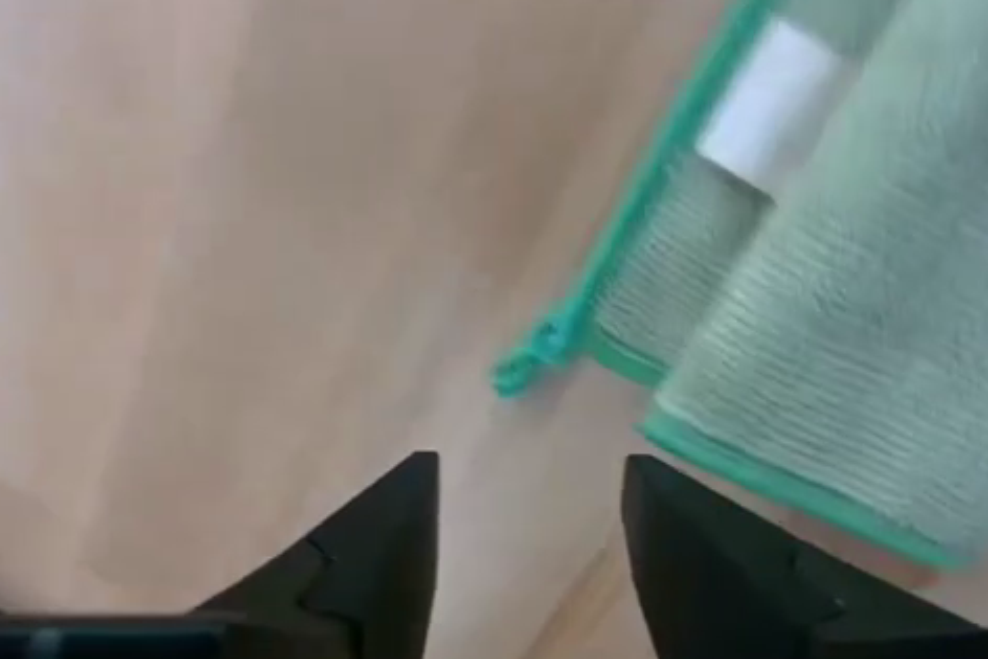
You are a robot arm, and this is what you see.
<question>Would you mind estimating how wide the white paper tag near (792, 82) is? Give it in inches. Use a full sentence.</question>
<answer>The breadth of the white paper tag near (792, 82) is about 0.7in.</answer>
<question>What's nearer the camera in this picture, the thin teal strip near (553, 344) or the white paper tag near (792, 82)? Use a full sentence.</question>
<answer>Between the thin teal strip near (553, 344) and the white paper tag near (792, 82), the one more in the foreground is the white paper tag.</answer>
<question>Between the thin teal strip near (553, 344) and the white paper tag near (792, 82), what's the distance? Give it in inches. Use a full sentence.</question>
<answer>The vector from the thin teal strip near (553, 344) to the white paper tag near (792, 82) has a length of 2.6in.</answer>
